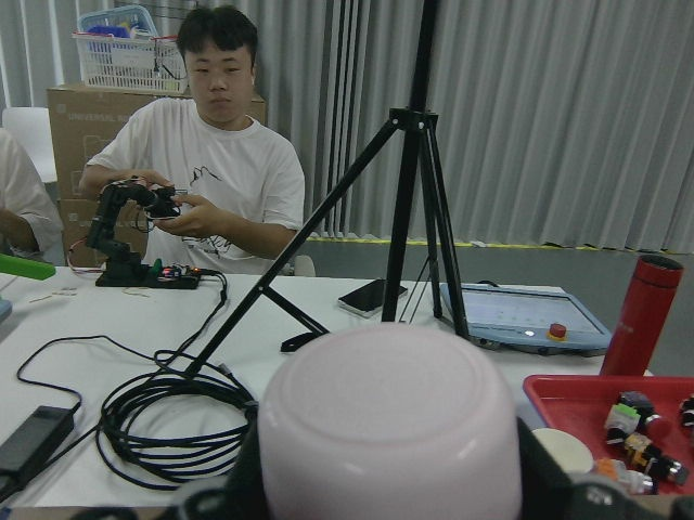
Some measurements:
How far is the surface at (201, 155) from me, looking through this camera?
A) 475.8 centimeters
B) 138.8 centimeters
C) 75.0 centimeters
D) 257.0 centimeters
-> B
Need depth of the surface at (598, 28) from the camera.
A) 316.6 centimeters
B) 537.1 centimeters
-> A
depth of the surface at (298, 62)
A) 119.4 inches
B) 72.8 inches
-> A
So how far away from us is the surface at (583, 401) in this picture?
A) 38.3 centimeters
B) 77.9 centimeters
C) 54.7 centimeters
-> B
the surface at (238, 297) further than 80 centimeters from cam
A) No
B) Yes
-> B
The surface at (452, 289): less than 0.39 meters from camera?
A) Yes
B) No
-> B
